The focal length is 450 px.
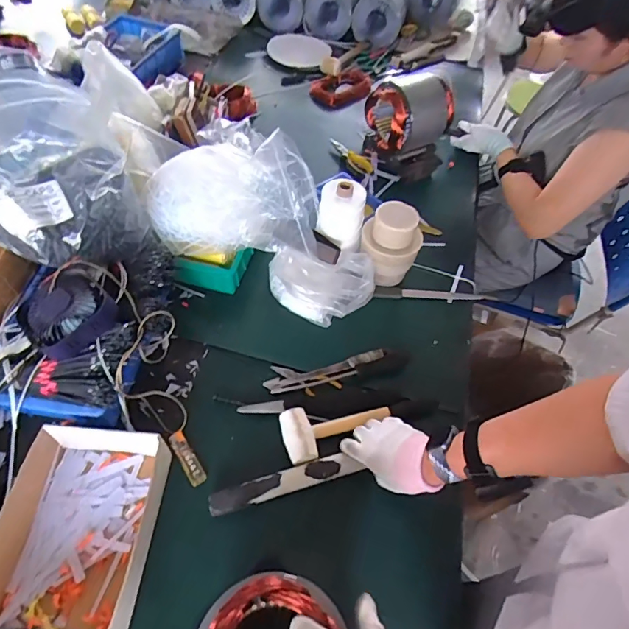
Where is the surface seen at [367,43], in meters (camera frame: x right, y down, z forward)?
(0.183, -0.942, 1.569)

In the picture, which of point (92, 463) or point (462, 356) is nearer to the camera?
point (92, 463)

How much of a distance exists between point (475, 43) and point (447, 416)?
4.798 feet

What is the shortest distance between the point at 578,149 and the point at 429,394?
633 mm

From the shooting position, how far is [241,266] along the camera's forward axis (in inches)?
35.70

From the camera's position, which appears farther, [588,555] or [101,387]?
[101,387]

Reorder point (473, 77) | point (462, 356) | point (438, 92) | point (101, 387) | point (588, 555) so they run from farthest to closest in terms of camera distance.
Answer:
1. point (473, 77)
2. point (438, 92)
3. point (462, 356)
4. point (101, 387)
5. point (588, 555)

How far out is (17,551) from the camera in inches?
23.37

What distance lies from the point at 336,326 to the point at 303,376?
126mm

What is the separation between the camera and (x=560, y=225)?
105.3 centimetres

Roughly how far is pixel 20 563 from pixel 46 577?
0.140ft

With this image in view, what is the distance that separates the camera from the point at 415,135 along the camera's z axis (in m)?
1.079

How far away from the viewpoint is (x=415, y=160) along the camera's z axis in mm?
1131

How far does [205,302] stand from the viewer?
862 mm

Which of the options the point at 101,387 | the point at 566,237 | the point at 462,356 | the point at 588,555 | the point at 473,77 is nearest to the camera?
the point at 588,555

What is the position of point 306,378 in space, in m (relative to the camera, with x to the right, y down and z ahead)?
(-0.013, 0.110, 0.770)

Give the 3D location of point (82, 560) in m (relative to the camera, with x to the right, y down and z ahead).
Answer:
(-0.305, 0.322, 0.593)

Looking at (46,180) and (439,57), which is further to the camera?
(439,57)

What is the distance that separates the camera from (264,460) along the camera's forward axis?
68.7cm

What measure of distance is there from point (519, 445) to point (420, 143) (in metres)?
0.845

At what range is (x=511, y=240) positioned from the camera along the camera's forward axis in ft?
4.034

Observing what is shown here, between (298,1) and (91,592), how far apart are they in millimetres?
1709

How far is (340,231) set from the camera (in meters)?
0.847
